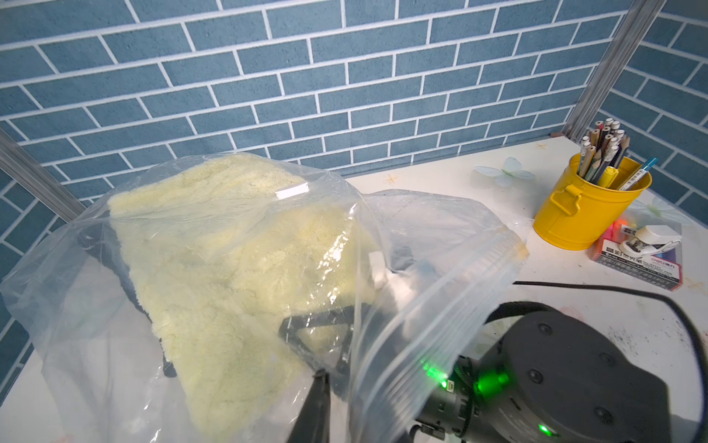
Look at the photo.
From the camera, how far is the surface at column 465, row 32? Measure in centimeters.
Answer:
About 44.4cm
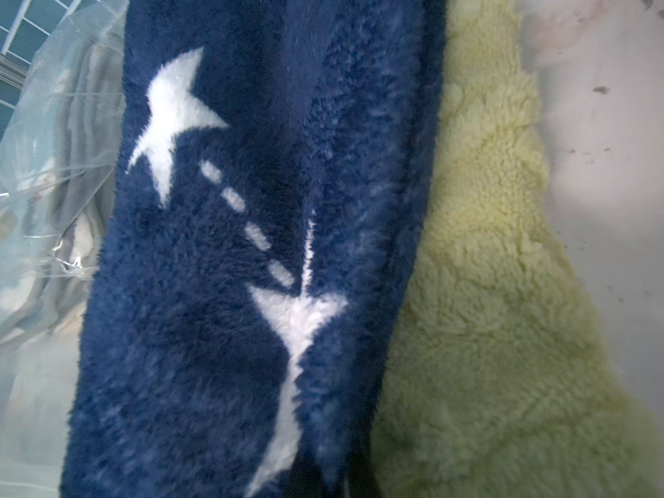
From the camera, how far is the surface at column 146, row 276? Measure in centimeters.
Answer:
About 10.4cm
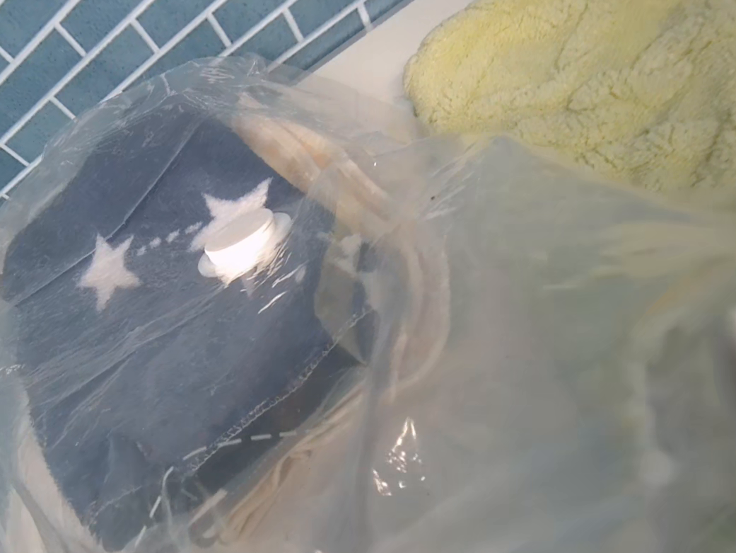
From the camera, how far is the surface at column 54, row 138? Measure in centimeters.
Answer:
About 49.9cm
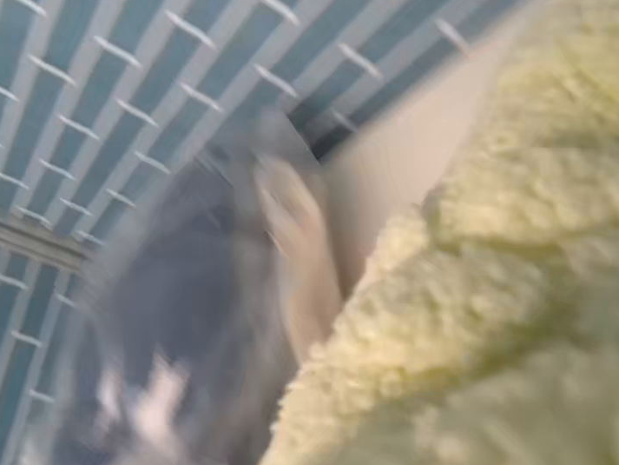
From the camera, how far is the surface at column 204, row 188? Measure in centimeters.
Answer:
About 45.2cm
